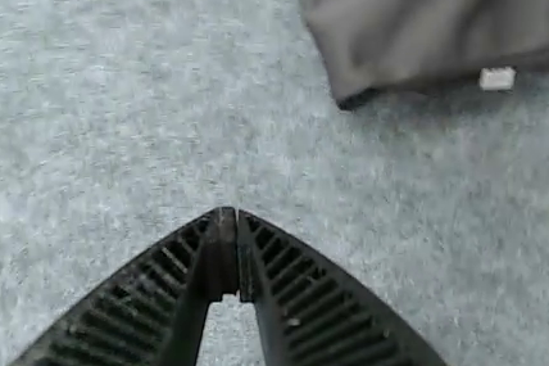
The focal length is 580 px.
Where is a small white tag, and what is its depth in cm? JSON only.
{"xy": [495, 80], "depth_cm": 27.6}
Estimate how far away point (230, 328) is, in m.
0.259
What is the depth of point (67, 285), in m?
0.264
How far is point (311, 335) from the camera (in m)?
0.092
